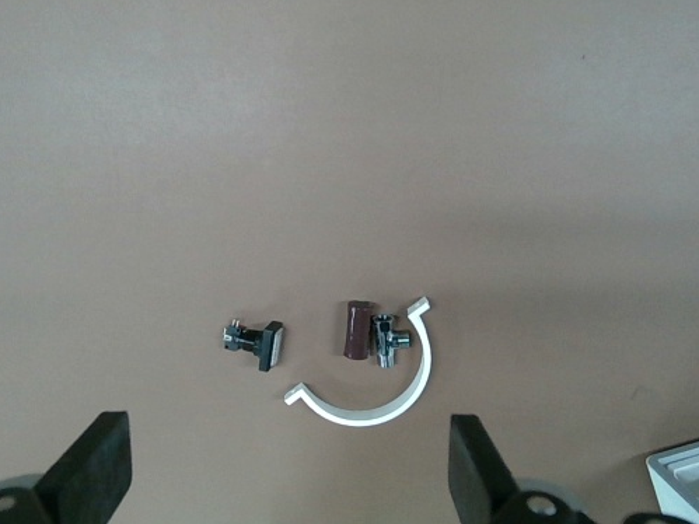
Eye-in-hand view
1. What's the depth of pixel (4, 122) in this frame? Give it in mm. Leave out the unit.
575
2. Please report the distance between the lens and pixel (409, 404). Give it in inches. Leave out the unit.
24.5
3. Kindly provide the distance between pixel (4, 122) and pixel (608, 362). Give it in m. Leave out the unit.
0.732
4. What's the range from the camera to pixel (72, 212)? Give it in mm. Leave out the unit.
597
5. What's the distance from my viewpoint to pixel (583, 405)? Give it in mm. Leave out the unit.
648
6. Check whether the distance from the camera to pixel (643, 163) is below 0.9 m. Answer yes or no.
Yes.
